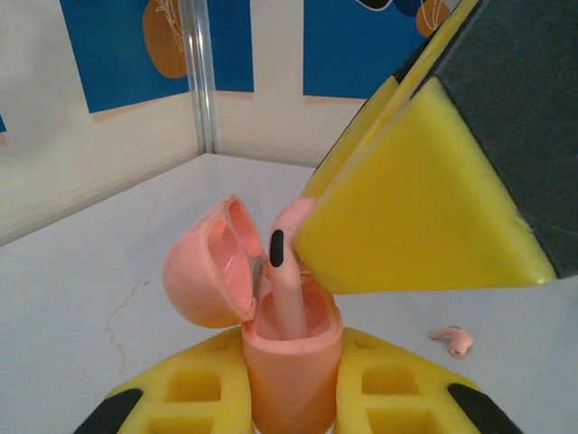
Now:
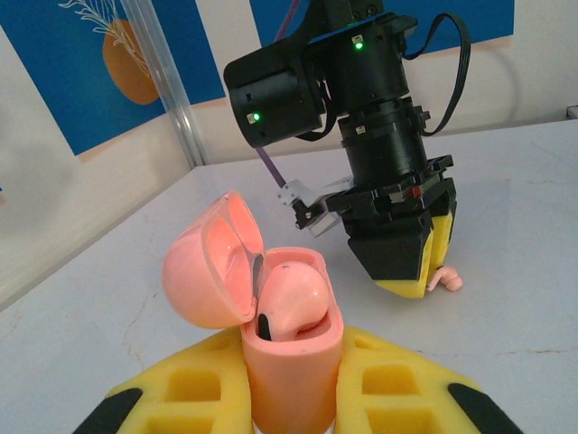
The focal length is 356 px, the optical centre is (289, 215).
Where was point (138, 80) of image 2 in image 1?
[170, 52]
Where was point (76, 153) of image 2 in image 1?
[91, 110]
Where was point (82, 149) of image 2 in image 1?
[98, 108]
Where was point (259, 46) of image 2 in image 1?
[301, 52]
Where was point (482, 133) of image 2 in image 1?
hidden
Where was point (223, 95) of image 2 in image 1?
[251, 90]
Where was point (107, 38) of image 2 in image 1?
[151, 3]
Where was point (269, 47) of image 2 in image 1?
moved
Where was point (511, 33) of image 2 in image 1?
hidden
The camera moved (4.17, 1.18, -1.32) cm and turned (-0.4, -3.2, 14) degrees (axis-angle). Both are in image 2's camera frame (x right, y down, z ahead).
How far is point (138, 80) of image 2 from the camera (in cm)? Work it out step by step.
Match in image 1: (170, 52)
Lens distortion: small
With the camera's turn undone = (170, 52) rotated by (0.4, 3.2, -14) degrees = (156, 83)
Parallax in x = 156 - 138 = 18 px
Pixels from centre = 156 - 289 = -133 px
Depth = (focal length * move right - pixels from centre * move ahead) / parallax = (356 * 4.17 - (-133) * (-1.32)) / 18 = (1484.52 - 175.56) / 18 = 1308.96 / 18 = 72.7 cm
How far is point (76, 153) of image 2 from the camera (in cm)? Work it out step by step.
Match in image 1: (91, 110)
Lens distortion: small
With the camera's turn undone = (91, 110) rotated by (0.4, 3.2, -14) degrees = (97, 158)
Parallax in x = 97 - 76 = 21 px
Pixels from centre = 97 - 289 = -192 px
Depth = (focal length * move right - pixels from centre * move ahead) / parallax = (356 * 4.17 - (-192) * (-1.32)) / 21 = (1484.52 - 253.44) / 21 = 1231.08 / 21 = 58.6 cm
